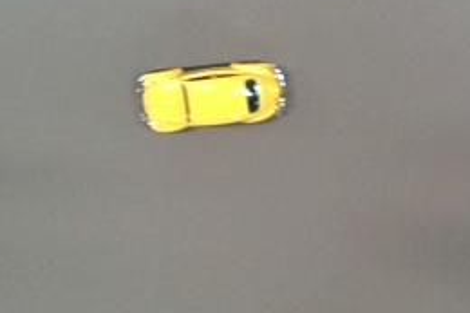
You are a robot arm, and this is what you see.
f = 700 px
Question: Hey, how wide's the car in centimetres?
Answer: 5

Question: How much distance separates the camera from the car in centimetres?
Answer: 52

Question: Could you tell me how long the car is in the real world in centimetres?
Answer: 11

